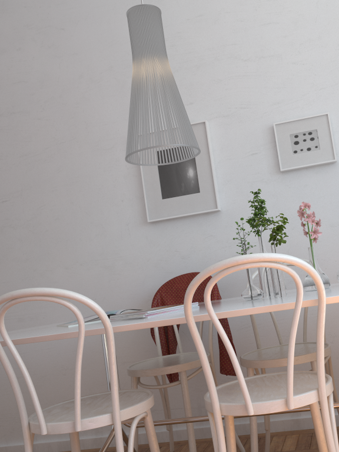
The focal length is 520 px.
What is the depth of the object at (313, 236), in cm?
202.2
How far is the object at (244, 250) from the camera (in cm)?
195.0
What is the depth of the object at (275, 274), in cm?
183.0
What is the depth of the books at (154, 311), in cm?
193.8
